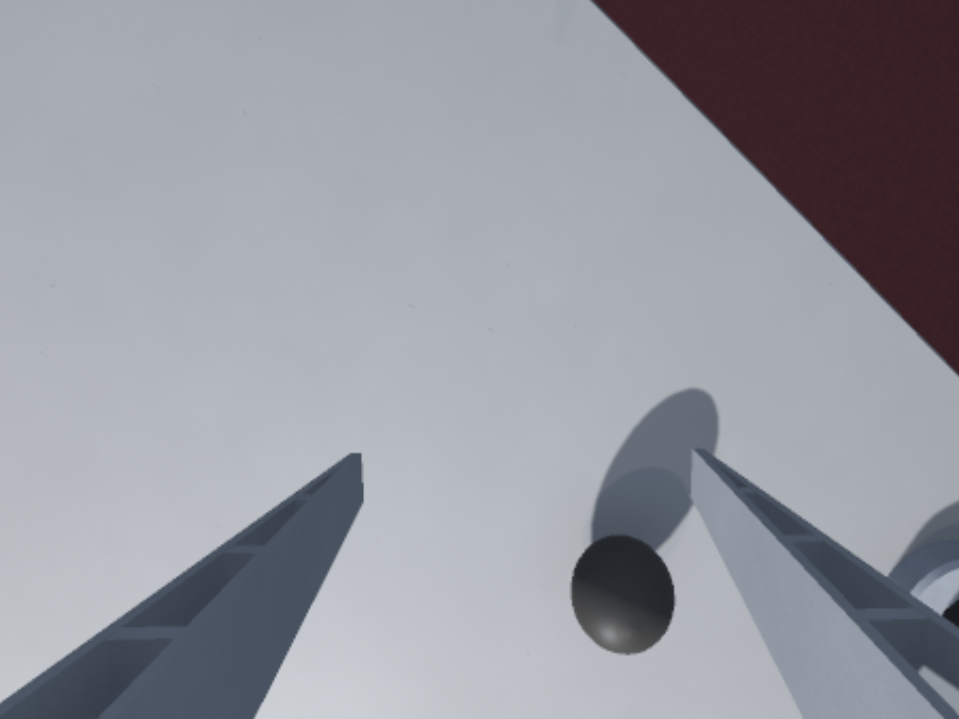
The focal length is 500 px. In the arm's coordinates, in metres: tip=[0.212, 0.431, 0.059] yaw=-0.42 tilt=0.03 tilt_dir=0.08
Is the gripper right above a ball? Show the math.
Ball: at (621, 594)
Going straight down, the gripper lands at: (522, 343)
Gap right in the image ≈ 0.049 m
Gap up in the image ≈ -0.118 m
Image right, in the arm's axes = (cos(yaw), sin(yaw)) = (cos(-0.42), sin(-0.42)) = (0.913, -0.408)
Image up, in the arm's axes = (-sin(yaw), cos(yaw)) = (0.408, 0.913)
Move = gap right · image right + gap up · image up = 0.049 · (0.913, -0.408) + (-0.118) · (0.408, 0.913) = (-0.003, -0.128) m
New position = tip + move = (0.212, 0.431) + (-0.003, -0.128) = (0.209, 0.303) m
Distance to move = √((-0.003)² + (-0.128)²) = 0.128 m
Lined up (within 0.02 m)? 0.128 ≥ 0.02, so no
